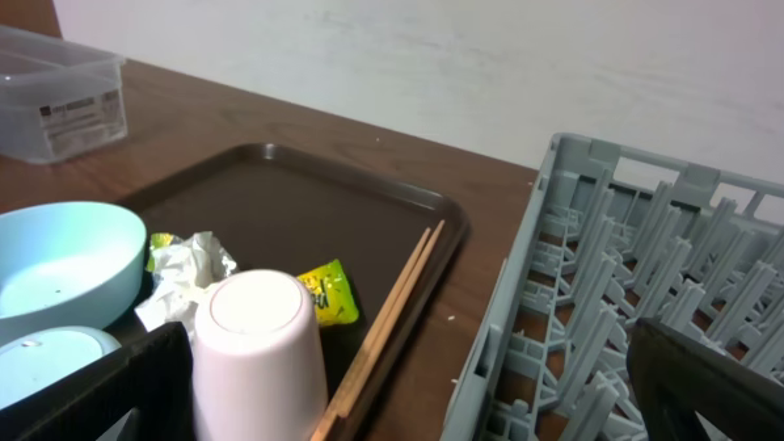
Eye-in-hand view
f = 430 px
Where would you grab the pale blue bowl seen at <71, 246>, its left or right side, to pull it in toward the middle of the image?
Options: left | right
right
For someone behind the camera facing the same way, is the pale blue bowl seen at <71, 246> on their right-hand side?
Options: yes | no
no
